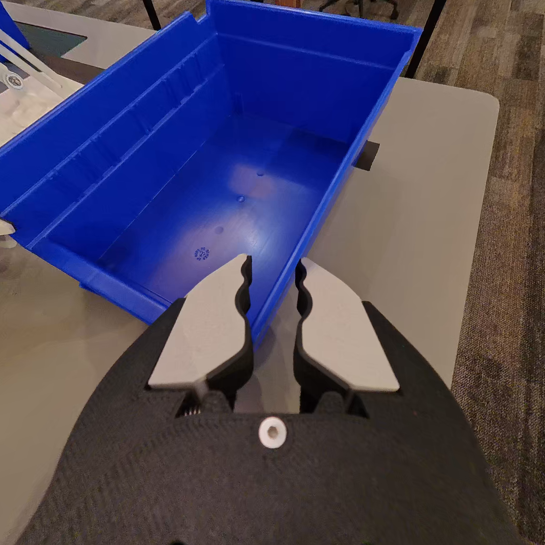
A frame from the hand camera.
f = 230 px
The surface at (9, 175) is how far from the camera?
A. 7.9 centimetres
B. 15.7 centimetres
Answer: B
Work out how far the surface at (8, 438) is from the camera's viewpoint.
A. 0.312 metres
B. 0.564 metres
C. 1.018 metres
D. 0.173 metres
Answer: D
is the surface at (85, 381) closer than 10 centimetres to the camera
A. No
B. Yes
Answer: A
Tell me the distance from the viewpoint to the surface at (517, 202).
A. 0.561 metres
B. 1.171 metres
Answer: B
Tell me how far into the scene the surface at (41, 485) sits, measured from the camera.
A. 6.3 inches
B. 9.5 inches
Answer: A
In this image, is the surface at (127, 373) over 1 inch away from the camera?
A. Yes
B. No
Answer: A
